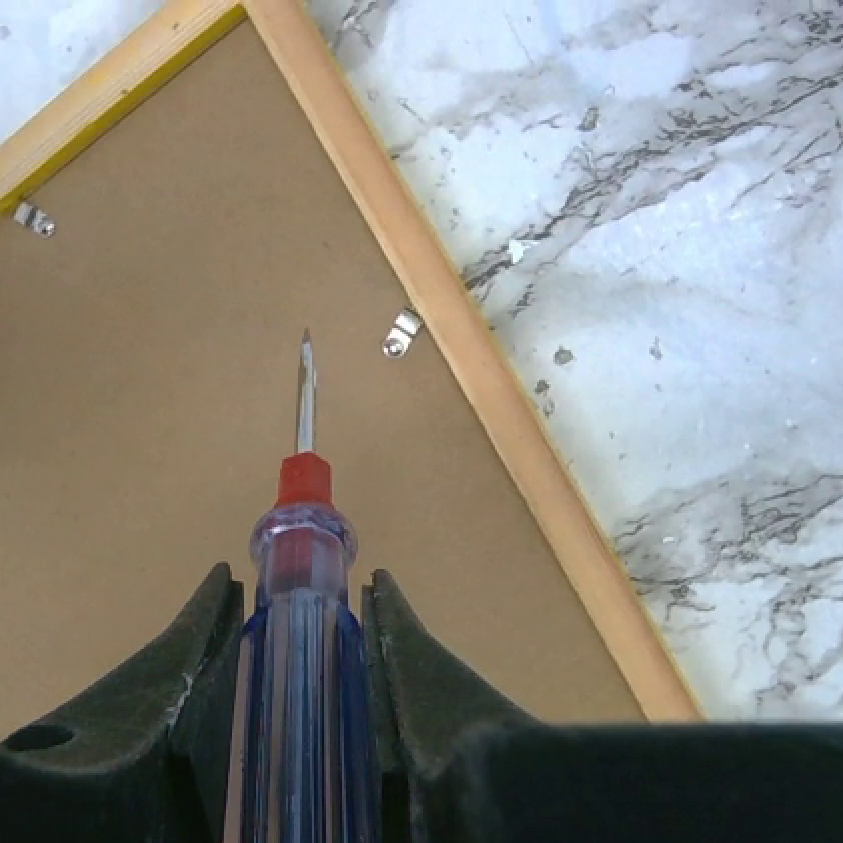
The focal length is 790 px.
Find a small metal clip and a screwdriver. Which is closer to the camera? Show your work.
Small metal clip: at (409, 325), depth: about 25.4 cm
Screwdriver: at (301, 811), depth: about 9.9 cm
Compare the depths: 9.9 < 25.4
Closer: screwdriver
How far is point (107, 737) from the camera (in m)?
0.07
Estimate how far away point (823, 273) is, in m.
0.23
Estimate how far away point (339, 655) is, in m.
0.12
